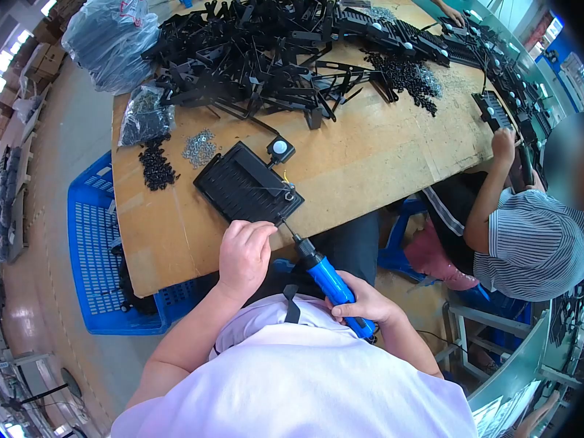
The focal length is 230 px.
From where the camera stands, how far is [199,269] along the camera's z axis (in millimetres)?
410

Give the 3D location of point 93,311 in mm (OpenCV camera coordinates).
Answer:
(-707, 333, 519)

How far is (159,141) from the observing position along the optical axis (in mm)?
448

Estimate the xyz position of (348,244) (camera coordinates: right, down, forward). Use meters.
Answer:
(0.119, 0.054, 0.466)

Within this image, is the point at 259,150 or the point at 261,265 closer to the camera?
the point at 261,265

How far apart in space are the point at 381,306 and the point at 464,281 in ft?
1.871

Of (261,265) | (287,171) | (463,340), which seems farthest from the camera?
(463,340)

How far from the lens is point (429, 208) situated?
2.147 feet

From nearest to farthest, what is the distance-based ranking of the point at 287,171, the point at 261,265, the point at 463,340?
the point at 261,265, the point at 287,171, the point at 463,340

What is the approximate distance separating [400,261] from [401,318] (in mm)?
707

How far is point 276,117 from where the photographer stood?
447 mm

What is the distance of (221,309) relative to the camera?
318 millimetres

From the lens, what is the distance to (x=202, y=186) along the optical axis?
1.359 ft

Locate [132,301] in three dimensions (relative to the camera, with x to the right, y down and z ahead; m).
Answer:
(-0.638, 0.335, 0.698)

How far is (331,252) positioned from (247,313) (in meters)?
0.213

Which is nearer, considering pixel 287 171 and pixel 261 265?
pixel 261 265

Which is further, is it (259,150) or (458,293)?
(458,293)

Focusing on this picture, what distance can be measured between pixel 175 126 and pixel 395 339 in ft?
2.171

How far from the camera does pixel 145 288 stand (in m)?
0.406

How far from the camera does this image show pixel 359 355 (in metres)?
0.237

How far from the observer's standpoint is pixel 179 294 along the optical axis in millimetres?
591

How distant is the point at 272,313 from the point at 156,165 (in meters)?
0.409

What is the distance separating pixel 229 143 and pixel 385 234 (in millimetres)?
888
